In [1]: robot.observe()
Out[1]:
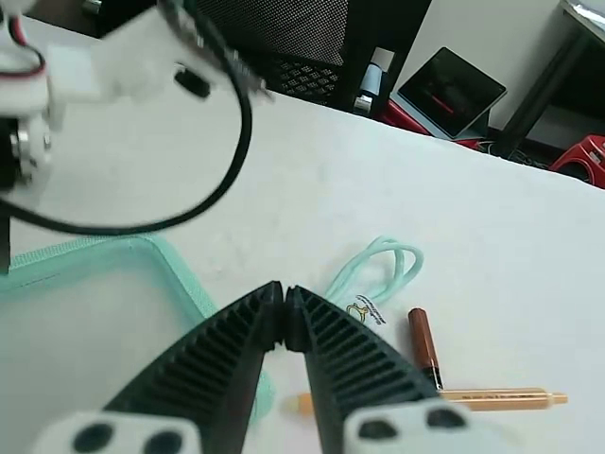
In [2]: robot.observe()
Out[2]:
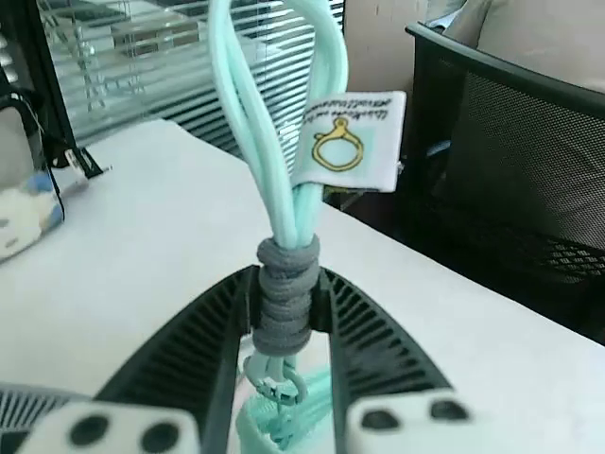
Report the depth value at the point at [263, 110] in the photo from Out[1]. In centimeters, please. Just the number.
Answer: 40.8
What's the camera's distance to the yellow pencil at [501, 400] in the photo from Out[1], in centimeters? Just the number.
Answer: 23.8
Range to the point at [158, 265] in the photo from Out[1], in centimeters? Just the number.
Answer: 25.1
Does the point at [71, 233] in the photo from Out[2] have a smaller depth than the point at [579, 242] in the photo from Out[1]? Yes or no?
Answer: no
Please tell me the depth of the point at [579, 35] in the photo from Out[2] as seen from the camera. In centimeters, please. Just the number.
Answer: 68.2
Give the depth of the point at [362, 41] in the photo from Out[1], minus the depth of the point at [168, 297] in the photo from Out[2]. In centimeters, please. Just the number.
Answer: 16.1
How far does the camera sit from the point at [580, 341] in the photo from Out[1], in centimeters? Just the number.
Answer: 30.9
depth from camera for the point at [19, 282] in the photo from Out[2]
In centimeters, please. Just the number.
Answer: 50.6
